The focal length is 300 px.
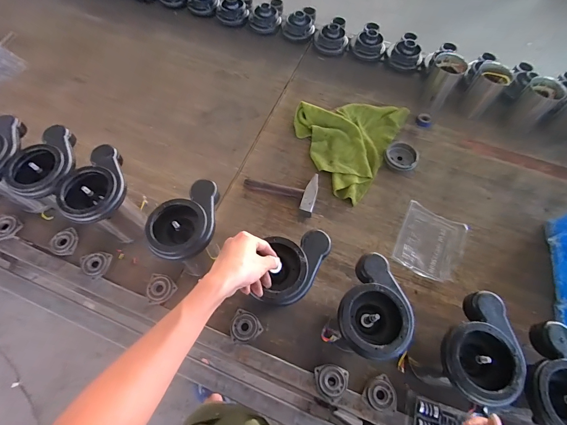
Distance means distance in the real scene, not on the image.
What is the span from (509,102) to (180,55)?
1141mm

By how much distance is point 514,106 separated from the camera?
3.054ft

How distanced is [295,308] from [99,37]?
126.9 cm

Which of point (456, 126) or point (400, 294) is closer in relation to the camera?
point (400, 294)

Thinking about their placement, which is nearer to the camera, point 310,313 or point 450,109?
point 310,313

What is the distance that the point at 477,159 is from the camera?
0.873 m

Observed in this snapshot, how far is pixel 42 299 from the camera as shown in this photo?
0.679 metres

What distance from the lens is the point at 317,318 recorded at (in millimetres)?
669

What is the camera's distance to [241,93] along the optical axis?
100.3cm

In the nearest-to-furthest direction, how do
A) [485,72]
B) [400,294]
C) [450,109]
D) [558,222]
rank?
[400,294] → [558,222] → [485,72] → [450,109]

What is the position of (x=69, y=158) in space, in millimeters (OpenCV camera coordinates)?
(-449, -114, 633)

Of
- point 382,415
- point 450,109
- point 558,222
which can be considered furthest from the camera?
point 450,109

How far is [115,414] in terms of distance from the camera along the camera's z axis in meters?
0.313

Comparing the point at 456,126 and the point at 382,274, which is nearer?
the point at 382,274

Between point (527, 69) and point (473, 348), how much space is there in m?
0.987

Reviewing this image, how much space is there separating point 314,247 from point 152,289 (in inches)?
15.38

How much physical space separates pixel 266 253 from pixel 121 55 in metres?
1.078

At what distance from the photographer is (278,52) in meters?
1.096

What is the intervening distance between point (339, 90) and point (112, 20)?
96.8 centimetres

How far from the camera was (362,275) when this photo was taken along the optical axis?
536mm

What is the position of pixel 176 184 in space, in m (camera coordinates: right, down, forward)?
(-0.282, -0.073, 0.801)

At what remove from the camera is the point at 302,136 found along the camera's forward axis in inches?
35.69

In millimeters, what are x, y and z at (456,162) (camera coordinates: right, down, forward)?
(501, -144, 874)
